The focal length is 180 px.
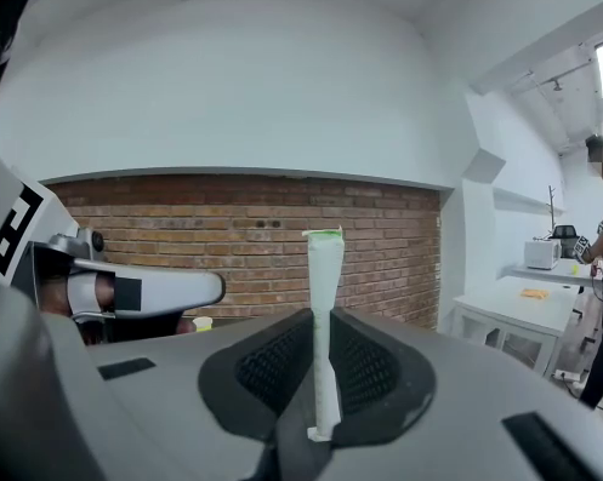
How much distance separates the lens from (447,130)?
0.834 m

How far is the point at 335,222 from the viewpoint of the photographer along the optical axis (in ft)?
2.951

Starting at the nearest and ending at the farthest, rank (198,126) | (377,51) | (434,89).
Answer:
1. (198,126)
2. (377,51)
3. (434,89)

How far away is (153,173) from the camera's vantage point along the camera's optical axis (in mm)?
676

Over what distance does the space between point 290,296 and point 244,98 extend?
3.064 feet

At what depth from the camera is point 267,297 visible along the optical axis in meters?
0.863

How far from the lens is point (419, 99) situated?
81.7cm

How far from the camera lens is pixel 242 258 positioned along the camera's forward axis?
2.744 feet

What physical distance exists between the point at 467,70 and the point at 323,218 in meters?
1.386

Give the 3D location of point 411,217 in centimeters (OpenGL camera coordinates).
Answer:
(65.9, 12.7, -98.0)

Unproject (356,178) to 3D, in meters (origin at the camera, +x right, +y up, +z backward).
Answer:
(0.260, 0.295, -0.821)

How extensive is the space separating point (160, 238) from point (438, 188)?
5.028 feet

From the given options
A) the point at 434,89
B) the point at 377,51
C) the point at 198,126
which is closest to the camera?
the point at 198,126

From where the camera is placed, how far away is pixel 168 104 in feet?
1.988

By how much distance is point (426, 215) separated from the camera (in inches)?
39.43

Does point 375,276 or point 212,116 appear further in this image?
point 375,276

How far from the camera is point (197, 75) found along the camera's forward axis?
2.012 feet

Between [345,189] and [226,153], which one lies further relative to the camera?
[345,189]

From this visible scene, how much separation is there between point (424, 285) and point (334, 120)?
1100 millimetres

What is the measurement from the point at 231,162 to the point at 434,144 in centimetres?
112.5

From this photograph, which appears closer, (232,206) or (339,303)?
(232,206)

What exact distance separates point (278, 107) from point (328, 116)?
23.3 centimetres

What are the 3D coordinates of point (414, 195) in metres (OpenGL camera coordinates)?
(0.687, 0.264, -0.976)
